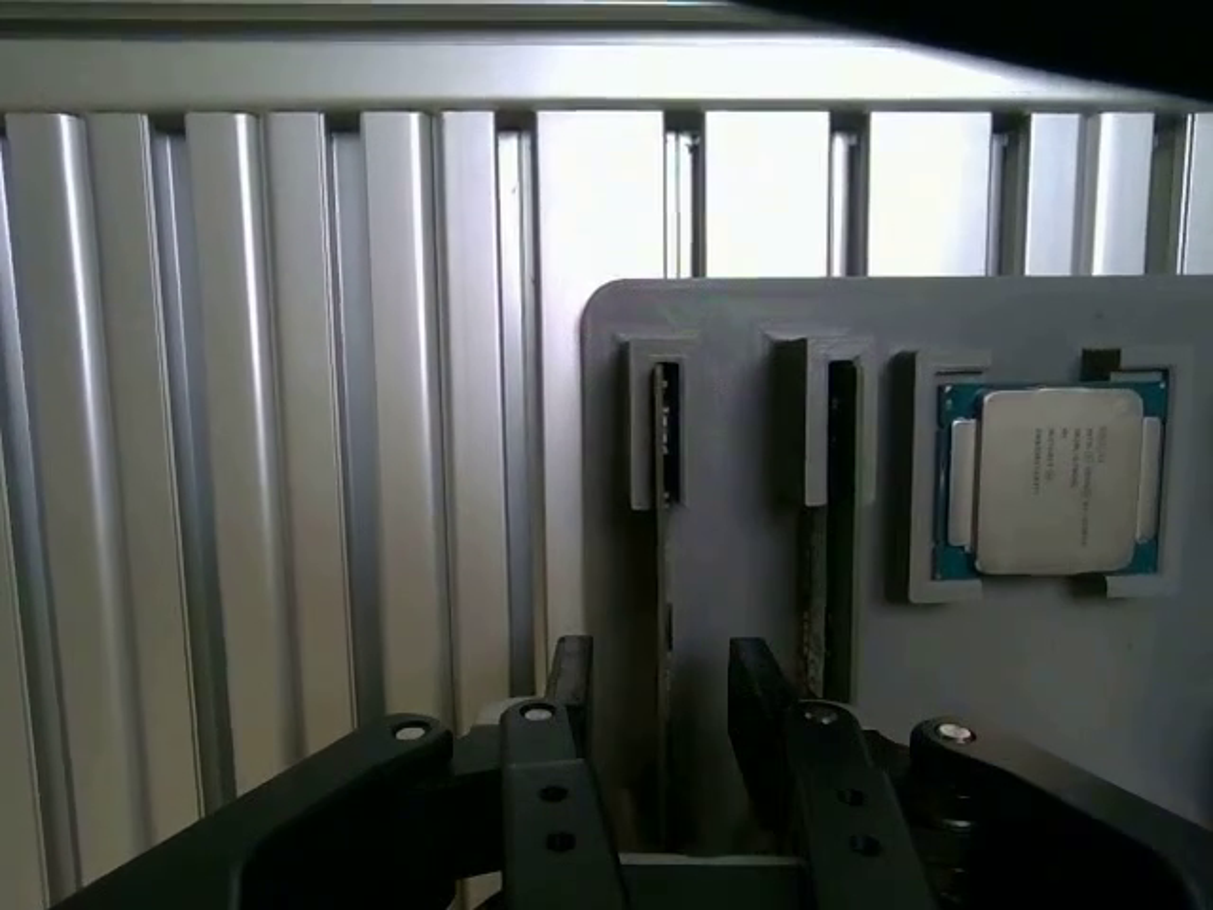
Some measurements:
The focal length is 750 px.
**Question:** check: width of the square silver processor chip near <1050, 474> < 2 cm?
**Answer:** no

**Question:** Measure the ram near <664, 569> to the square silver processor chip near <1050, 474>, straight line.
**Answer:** 9.0 cm

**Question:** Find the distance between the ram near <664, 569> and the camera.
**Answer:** 16.0 cm

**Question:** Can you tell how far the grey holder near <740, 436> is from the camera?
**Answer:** 17.7 cm

